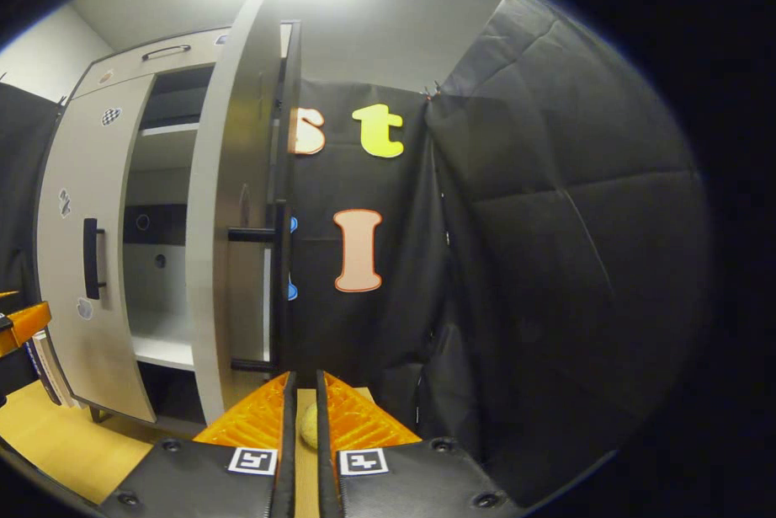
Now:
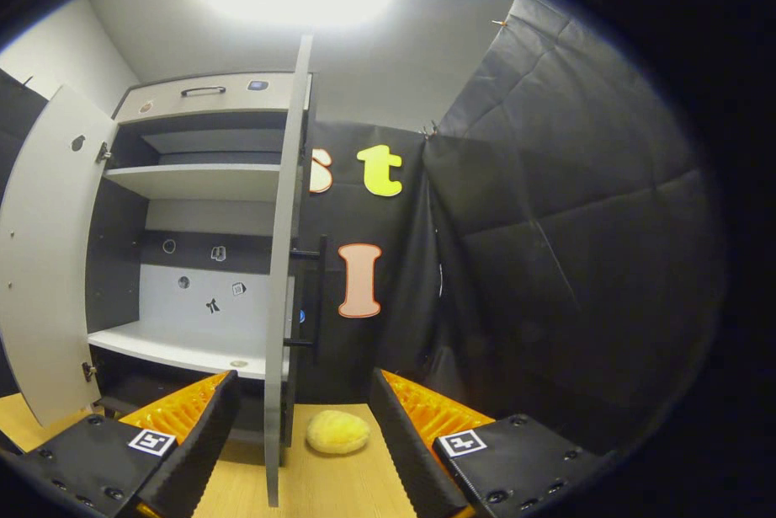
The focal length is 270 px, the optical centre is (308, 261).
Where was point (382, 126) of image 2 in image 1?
[379, 86]
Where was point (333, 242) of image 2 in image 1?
[327, 208]
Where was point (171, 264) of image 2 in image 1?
[145, 241]
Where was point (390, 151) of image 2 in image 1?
[389, 110]
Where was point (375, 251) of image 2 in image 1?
[375, 218]
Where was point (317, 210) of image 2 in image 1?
[309, 172]
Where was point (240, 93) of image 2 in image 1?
[206, 48]
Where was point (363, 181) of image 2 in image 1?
[360, 141]
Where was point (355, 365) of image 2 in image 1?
[353, 345]
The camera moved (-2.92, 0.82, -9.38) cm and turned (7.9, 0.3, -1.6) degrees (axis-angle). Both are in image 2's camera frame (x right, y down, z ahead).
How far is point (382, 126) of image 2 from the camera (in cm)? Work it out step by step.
Same point in image 1: (379, 86)
Lens distortion: too large to triangulate
Depth by eye ~ 104.7 cm
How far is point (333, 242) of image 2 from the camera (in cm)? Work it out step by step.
Same point in image 1: (327, 208)
Lens distortion: too large to triangulate
Depth by eye ~ 94.6 cm
